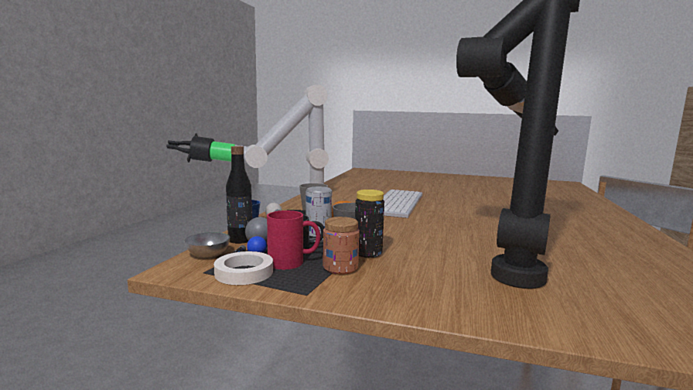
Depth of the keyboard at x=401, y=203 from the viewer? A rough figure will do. 1358 mm.
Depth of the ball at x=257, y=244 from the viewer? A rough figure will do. 866 mm.
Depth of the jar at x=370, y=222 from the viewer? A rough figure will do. 867 mm.
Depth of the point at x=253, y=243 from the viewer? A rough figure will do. 866 mm.
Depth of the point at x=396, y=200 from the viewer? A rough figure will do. 1398 mm.
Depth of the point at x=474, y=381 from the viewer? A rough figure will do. 1722 mm.
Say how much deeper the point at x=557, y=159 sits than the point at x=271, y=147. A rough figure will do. 652 mm.
